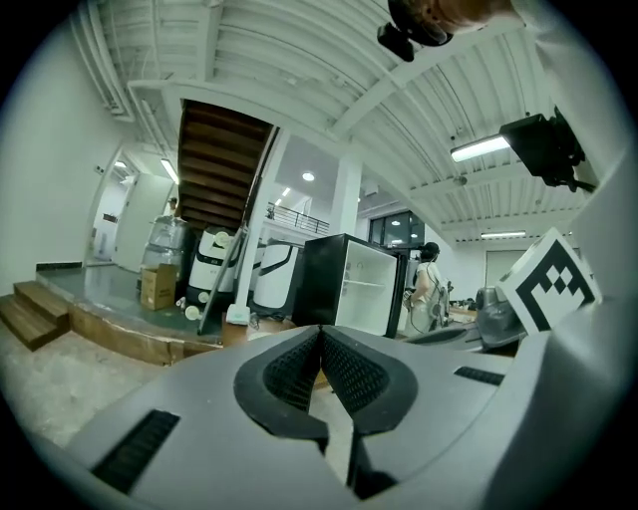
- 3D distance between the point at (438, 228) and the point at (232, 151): 585 cm
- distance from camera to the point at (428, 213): 364 cm
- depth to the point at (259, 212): 174 cm
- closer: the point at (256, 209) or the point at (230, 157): the point at (256, 209)
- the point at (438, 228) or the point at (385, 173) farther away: the point at (438, 228)
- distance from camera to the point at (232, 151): 226 cm
